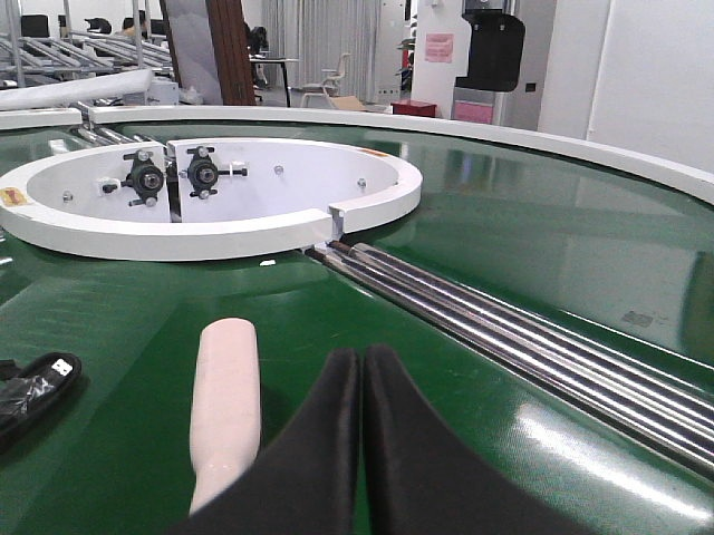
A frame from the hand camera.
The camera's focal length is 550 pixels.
The spot at (507, 231) vs the spot at (191, 470): how much deeper into the scene is the first? A rough figure will do. Use a full sentence.
Along the optical axis, the spot at (507, 231) is offset behind the spot at (191, 470) by 45 centimetres.
Find the distance between the spot at (696, 212) and the camera. A rough figure will do. Use a full sentence.
The spot at (696, 212) is at a depth of 91 centimetres.
For this image, determine the depth of the spot at (585, 430). A rough figure will do. Use a full sentence.
The spot at (585, 430) lies at roughly 38 centimetres from the camera.
Is it the case that the spot at (209, 90) is closer to the camera than the spot at (444, 453)? Return a boolean.
false
Find the depth of the spot at (162, 273). A rough figure will do. Use a full sentence.
Measured from the camera, the spot at (162, 273) is 60 centimetres away.
Please estimate how far the spot at (696, 212) lies from the spot at (162, 273). A rough figure will do. Use a full sentence.
As the crow flies, the spot at (696, 212) to the spot at (162, 273) is 83 centimetres.
